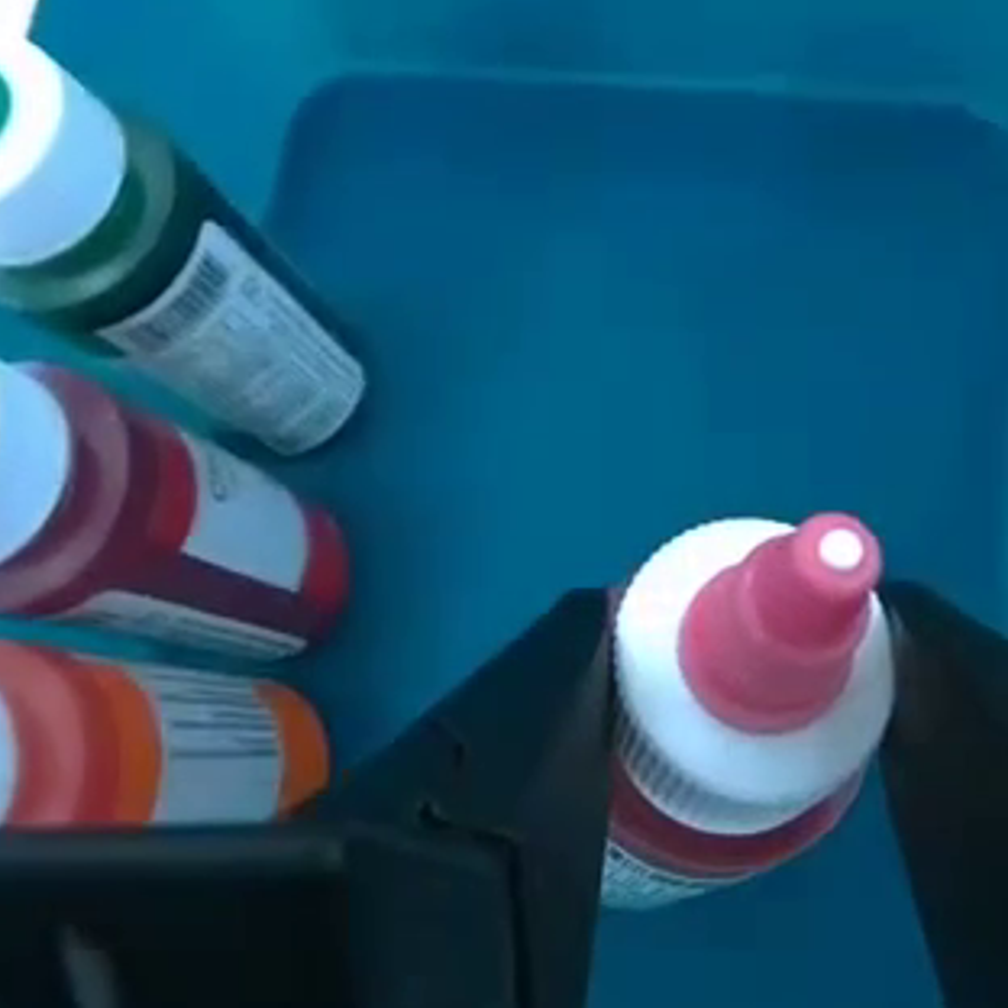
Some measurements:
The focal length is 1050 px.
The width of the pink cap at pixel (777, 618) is 1.3 cm.
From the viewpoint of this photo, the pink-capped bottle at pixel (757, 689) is 8.7 cm away.
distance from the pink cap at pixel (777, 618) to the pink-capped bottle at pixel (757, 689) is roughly 0.9 cm
